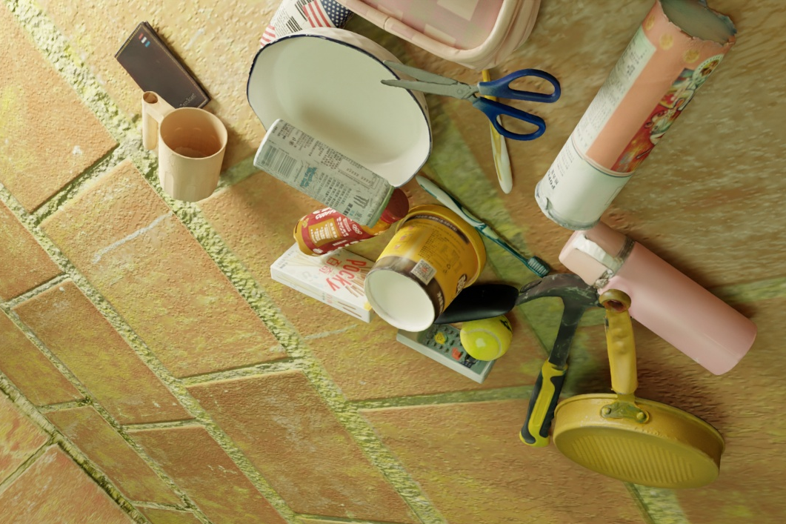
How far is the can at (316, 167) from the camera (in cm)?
73.9
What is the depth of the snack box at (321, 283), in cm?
91.3
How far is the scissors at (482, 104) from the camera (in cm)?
65.1
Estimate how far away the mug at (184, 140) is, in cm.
90.8
